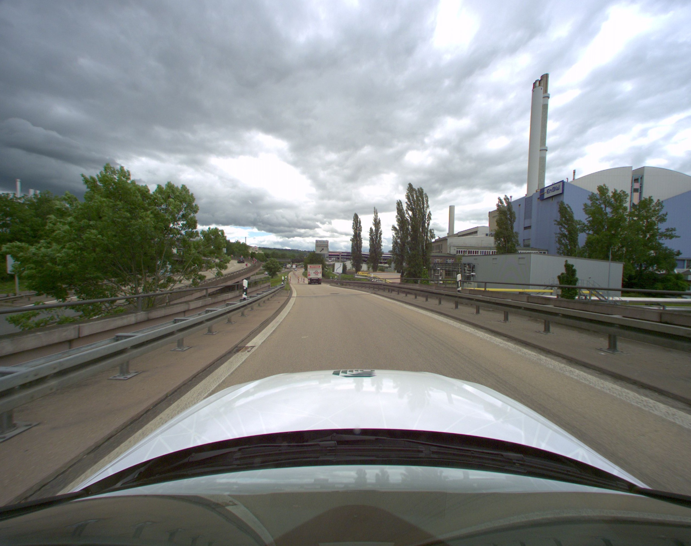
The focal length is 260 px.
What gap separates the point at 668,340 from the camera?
11.2ft

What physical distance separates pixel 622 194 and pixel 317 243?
67796 millimetres

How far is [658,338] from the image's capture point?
3507 millimetres

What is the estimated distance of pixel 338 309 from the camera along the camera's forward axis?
1080 cm

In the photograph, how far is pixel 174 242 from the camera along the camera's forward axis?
1349cm

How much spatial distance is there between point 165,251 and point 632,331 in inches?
588

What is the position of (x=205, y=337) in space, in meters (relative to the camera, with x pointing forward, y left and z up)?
(5.96, 3.33, -1.50)

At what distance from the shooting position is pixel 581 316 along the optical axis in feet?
15.4

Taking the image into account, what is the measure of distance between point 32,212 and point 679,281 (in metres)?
145

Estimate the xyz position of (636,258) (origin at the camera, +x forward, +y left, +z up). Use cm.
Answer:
(6514, -7204, 325)

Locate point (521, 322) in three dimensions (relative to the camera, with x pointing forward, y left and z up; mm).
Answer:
(6784, -4498, -1319)

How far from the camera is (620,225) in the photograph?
55.2m

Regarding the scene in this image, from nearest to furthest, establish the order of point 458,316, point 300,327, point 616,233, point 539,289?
point 300,327 < point 458,316 < point 539,289 < point 616,233

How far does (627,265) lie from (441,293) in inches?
2794

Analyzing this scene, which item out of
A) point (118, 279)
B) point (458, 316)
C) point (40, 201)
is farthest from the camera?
point (40, 201)

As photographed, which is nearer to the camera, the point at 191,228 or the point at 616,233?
the point at 191,228

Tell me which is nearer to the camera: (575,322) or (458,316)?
(575,322)

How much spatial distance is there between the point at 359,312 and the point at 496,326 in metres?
4.80

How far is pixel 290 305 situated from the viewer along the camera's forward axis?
12627 mm

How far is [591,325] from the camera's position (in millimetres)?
4427

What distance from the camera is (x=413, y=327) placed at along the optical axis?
6992 mm

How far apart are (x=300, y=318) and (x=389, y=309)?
12.0 feet
